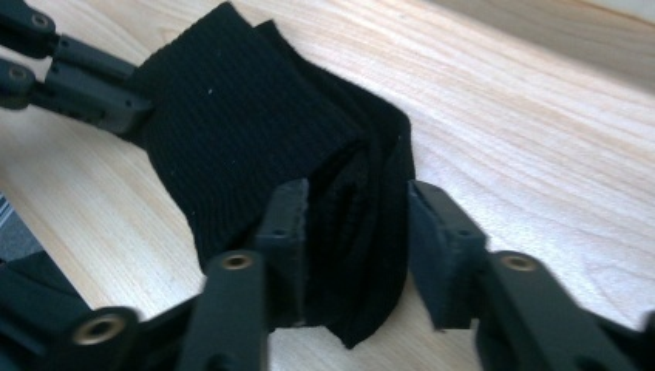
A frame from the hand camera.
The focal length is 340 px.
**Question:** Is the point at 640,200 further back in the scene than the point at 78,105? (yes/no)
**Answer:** No

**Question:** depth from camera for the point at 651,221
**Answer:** Approximately 10.6 cm

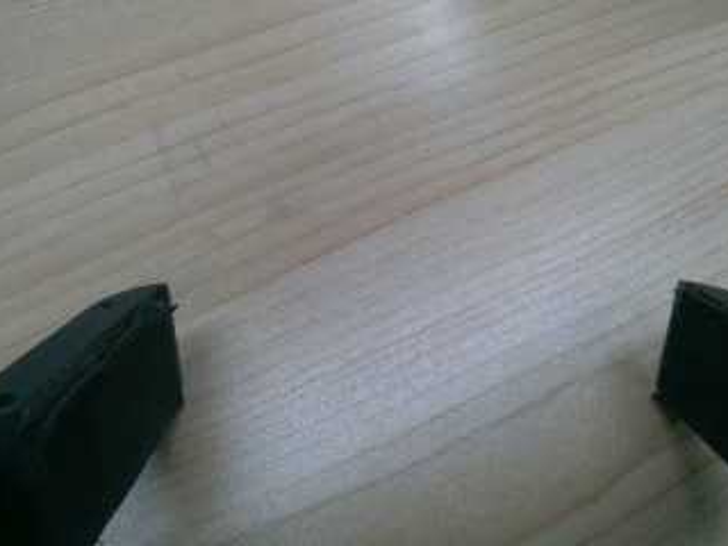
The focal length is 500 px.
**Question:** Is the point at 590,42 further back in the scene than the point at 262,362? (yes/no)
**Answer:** Yes

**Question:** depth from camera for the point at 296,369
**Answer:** Approximately 9.9 cm

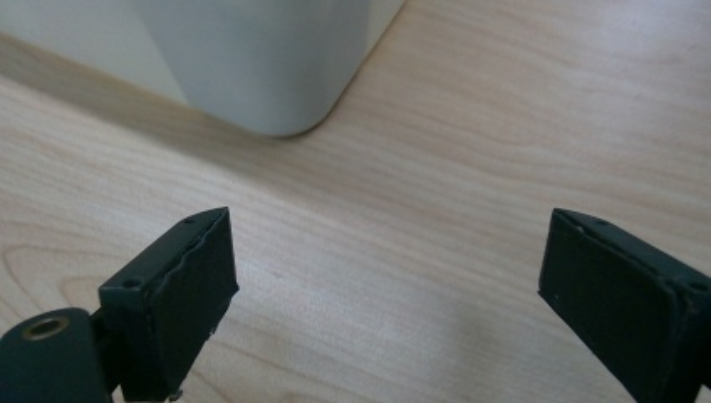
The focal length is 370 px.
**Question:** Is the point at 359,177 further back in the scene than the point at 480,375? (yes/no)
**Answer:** Yes

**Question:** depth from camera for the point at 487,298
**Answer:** Approximately 12.7 cm

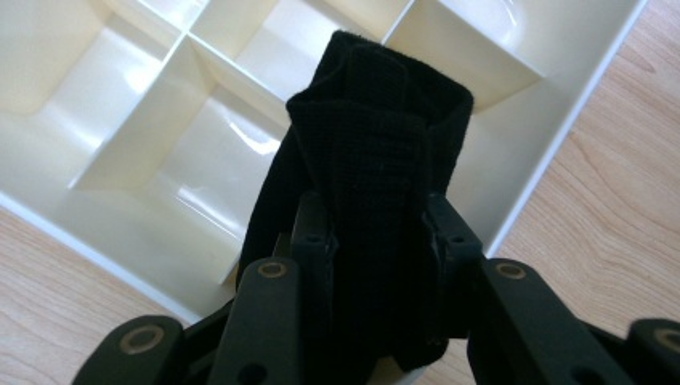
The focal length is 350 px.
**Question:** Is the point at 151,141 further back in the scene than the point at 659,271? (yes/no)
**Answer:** No

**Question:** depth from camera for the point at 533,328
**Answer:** Approximately 5.4 cm

